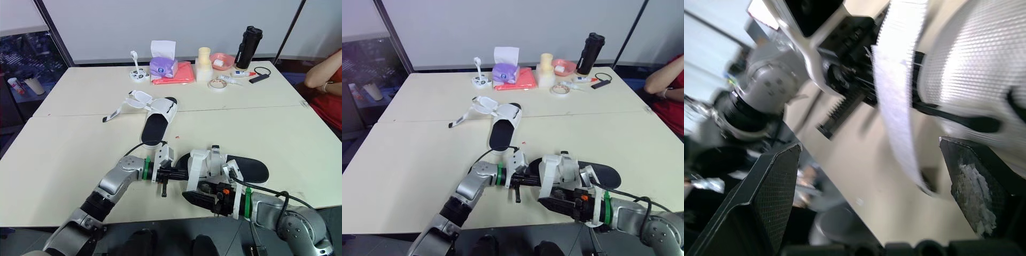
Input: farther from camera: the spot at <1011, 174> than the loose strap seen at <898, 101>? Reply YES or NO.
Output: NO
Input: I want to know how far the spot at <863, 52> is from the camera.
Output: about 139 mm
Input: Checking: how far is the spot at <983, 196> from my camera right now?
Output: about 68 mm
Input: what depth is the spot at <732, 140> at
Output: about 248 mm
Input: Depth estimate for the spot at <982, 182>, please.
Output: about 67 mm
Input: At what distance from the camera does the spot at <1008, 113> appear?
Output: about 66 mm
